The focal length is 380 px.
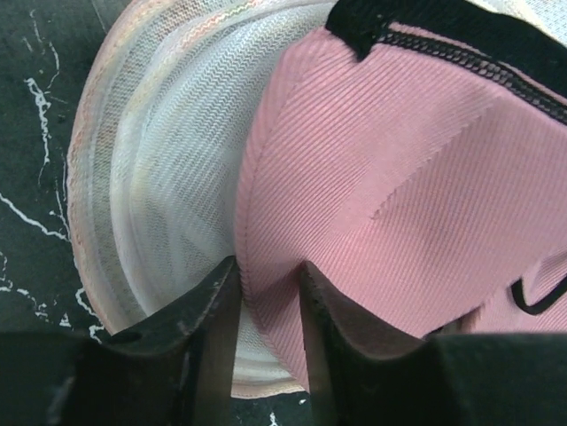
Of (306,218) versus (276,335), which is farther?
(276,335)

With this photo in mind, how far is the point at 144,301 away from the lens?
126 mm

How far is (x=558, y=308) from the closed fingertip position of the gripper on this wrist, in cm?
14.8

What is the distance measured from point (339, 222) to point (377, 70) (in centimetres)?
4.9

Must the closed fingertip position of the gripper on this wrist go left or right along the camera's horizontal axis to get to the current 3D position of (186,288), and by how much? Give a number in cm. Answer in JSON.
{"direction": "left", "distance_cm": 2.9}

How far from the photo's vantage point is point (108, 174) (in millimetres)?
106

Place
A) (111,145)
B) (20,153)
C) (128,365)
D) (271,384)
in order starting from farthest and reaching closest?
(271,384), (20,153), (111,145), (128,365)

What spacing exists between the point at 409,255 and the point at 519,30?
77 millimetres

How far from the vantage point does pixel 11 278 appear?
0.138 m

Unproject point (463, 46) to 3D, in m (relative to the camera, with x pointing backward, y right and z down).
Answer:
(-0.106, 0.049, -0.045)

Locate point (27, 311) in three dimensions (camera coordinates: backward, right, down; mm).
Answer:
(-145, -100, 38)

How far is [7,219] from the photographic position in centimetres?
13.1

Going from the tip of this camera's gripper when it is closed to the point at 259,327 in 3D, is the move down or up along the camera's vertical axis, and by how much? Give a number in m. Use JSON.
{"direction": "down", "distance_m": 0.021}

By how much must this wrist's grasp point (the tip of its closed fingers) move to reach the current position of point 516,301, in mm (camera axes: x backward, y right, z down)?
(-20, 108, 19)

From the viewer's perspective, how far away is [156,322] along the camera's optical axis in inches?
3.19

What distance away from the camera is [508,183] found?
126mm

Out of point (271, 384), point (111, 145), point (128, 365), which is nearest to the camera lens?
point (128, 365)

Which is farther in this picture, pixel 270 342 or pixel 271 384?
pixel 271 384

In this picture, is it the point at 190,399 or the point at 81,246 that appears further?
the point at 81,246

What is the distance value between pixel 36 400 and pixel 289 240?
9.5 centimetres

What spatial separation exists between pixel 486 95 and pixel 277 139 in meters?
0.063

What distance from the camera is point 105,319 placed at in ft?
0.392

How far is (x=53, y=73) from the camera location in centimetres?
11.9

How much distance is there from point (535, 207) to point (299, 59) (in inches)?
3.71

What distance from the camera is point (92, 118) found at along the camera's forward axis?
0.099m

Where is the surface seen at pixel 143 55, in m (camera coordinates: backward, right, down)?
(-0.097, -0.036, -0.040)

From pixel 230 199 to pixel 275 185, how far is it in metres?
0.029
